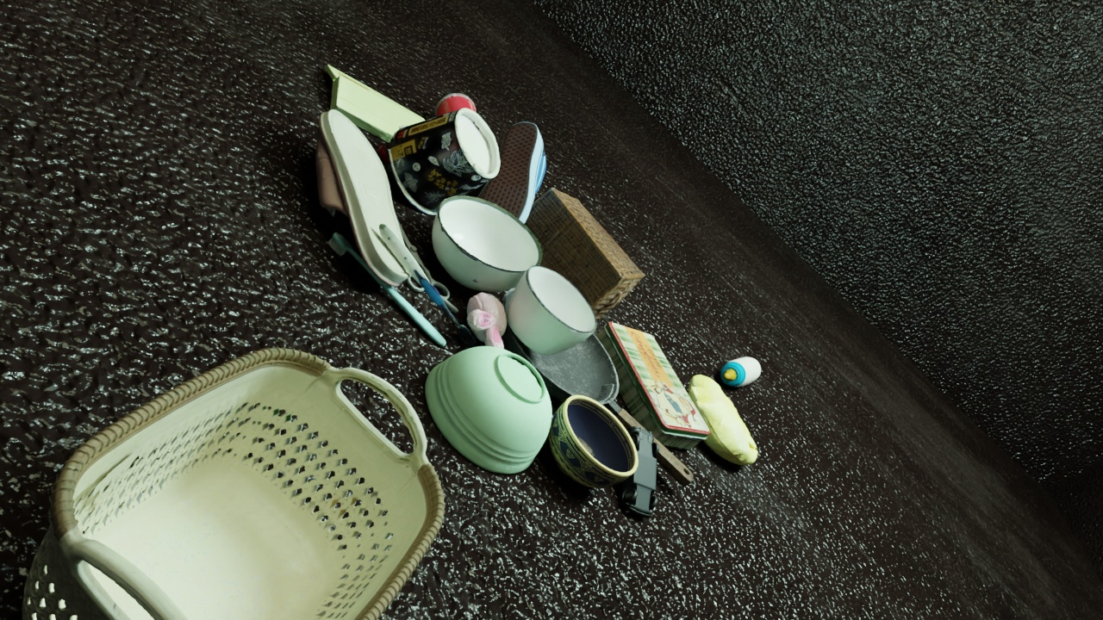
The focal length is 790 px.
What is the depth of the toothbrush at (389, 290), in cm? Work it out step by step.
Opposite edges: (331, 237), (445, 347)
Actual size parallel to the image plane ≈ 18.3 cm
Apparent size = √((445 − 331)² + (347 − 237)²) = 158 px
Distance from the camera = focal length × actual size / apparent size = 790 × 18.3 / 158 = 91.5 cm
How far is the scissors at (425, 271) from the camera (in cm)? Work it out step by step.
Opposite edges: (400, 232), (458, 313)
Actual size parallel to the image plane ≈ 12.7 cm
Apparent size = √((458 − 400)² + (313 − 232)²) = 100 px
Distance from the camera = focal length × actual size / apparent size = 790 × 12.7 / 100 = 100.3 cm
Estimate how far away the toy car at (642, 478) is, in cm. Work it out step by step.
Opposite edges: (646, 429), (635, 514)
Actual size parallel to the image plane ≈ 10.5 cm
Apparent size = √((646 − 635)² + (514 − 429)²) = 86 px
Distance from the camera = focal length × actual size / apparent size = 790 × 10.5 / 86 = 96.5 cm
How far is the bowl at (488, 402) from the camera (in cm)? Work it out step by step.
Opposite edges: (428, 410), (552, 410)
Actual size parallel to the image plane ≈ 13.5 cm
Apparent size = 552 − 428 = 124 px
Distance from the camera = focal length × actual size / apparent size = 790 × 13.5 / 124 = 86.0 cm
